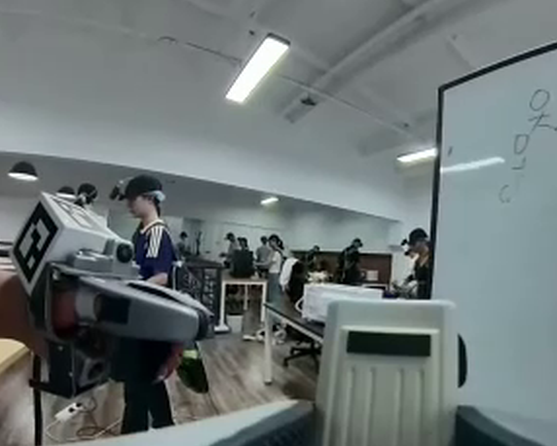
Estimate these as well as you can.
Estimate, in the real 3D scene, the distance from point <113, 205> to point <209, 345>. Roughly 3.03 m.
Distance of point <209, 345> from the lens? Maybe 3.83 m.
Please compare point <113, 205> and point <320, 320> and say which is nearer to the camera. Pretty sure it's point <320, 320>.
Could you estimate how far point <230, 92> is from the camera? The camera is 3.20 m from point <230, 92>.
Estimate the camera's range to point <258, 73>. About 2.76 m from the camera.
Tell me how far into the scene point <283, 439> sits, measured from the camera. About 0.07 m from the camera.
